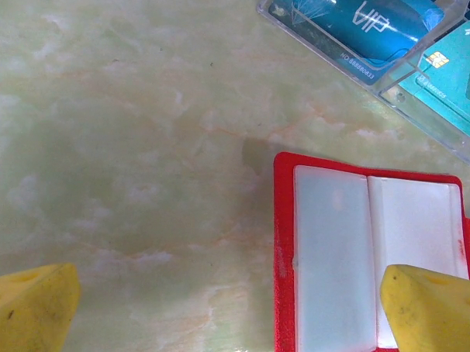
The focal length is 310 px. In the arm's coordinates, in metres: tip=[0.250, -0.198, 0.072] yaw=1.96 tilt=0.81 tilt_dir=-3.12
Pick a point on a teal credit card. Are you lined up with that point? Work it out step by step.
Teal credit card: pixel (445, 86)
Spot straight below the gripper: (187, 251)
Error right in the image ≈ 0.166 m
Error up in the image ≈ 0.107 m
Image right, in the arm's axes = (cos(yaw), sin(yaw)) = (cos(1.96), sin(1.96)) = (-0.379, 0.925)
Image up, in the arm's axes = (-sin(yaw), cos(yaw)) = (-0.925, -0.379)
Move = error right · image right + error up · image up = 0.166 · (-0.379, 0.925) + 0.107 · (-0.925, -0.379) = (-0.162, 0.113) m
Goal = tip + move = (0.250, -0.198) + (-0.162, 0.113) = (0.088, -0.085) m
Distance to move = √((-0.162)² + 0.113²) = 0.198 m
Lined up (within 0.02 m)? 0.198 ≥ 0.02, so no
